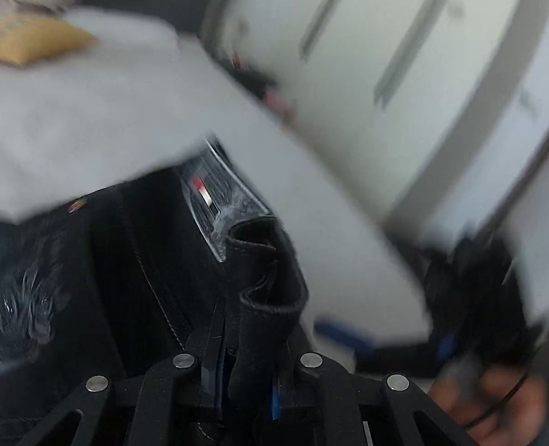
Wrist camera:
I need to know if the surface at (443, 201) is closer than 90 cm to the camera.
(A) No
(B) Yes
A

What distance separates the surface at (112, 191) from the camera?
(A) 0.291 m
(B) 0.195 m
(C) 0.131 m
B

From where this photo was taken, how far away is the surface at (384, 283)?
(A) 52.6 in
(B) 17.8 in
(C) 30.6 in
B

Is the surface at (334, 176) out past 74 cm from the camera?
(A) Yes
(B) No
A

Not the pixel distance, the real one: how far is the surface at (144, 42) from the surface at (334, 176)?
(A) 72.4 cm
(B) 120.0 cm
B

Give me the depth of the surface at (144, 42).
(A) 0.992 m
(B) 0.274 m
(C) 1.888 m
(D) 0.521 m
A

